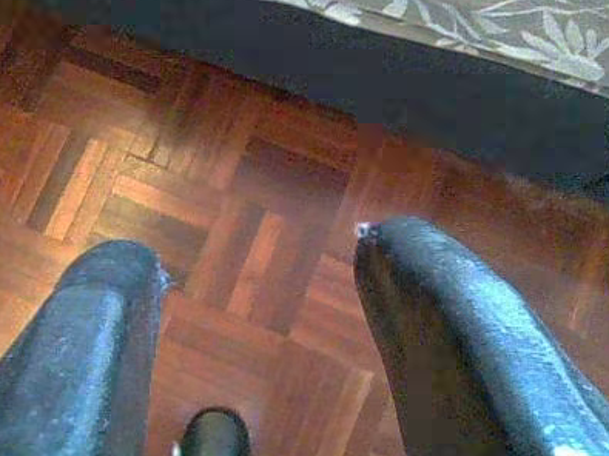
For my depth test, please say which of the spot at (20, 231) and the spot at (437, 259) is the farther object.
I think the spot at (20, 231).
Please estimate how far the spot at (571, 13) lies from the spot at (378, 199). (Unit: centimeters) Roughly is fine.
Around 35 centimeters, point to point.
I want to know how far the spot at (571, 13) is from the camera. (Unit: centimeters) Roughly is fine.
It's roughly 42 centimeters from the lens.
